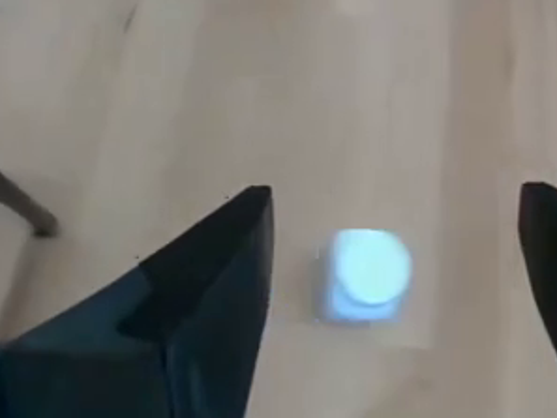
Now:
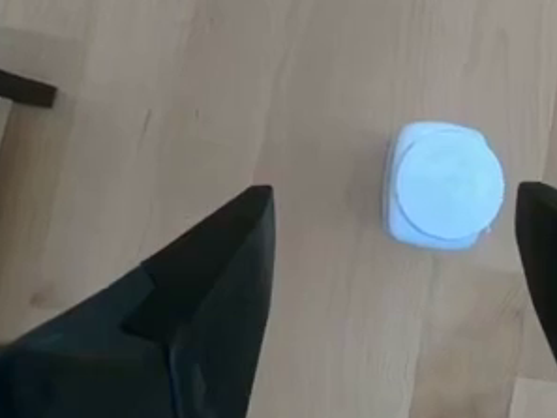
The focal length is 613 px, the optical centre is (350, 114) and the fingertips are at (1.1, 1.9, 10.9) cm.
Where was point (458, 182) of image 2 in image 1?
[385, 257]
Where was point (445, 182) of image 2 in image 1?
[376, 257]
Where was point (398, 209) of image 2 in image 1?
[338, 289]
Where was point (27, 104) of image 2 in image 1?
[39, 235]
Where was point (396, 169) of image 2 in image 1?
[334, 262]
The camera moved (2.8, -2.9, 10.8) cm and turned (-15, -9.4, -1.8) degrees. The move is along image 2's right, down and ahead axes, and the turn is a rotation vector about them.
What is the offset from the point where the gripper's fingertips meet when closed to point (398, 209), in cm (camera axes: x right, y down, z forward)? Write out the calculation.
In image 1: (338, 289)
Lens distortion: small
Corrected for the turn = (338, 289) rotated by (15, 9.4, 1.8) degrees = (435, 126)
Parallax in y = 126 - 209 = -83 px
Pixels from centre = 126 - 114 = 12 px
Depth = (focal length * move down - pixels from centre * move ahead) / parallax = (613 * (-2.9) - 12 * 10.8) / (-83) = (-1777.7 - 129.6) / (-83) = -1907.3 / (-83) = 23.0 cm
Right of the camera = (x - centre x) * depth / focal length = (398 - 350) * 23.0 / 613 = 1.8 cm
Down from the camera = (y - centre y) * depth / focal length = (209 - 114) * 23.0 / 613 = 3.6 cm
From the fingertips = (right, down, depth) - fingertips = (1.8, 3.6, 23.0) - (1.1, 1.9, 10.9) = (0.7, 1.7, 12.1) cm
Between the fingers? no
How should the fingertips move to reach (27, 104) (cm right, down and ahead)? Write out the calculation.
In image 1: (39, 235)
Lens distortion: small
Corrected for the turn = (39, 235) rotated by (15, 9.4, 1.8) degrees = (160, 63)
Parallax in x = 160 - 27 = 133 px
Pixels from centre = 160 - 350 = -190 px
Depth = (focal length * move right - pixels from centre * move ahead) / parallax = (613 * 2.8 - (-190) * 10.8) / 133 = (1716.4 - (-2052)) / 133 = 3768.4 / 133 = 28.3 cm
Right of the camera ~ -15.1 cm
Down from the camera ~ -0.5 cm
From the fingertips = (right, down, depth) - fingertips = (-15.1, -0.5, 28.3) - (1.1, 1.9, 10.9) = (-16.2, -2.4, 17.4) cm
Between the fingers? no
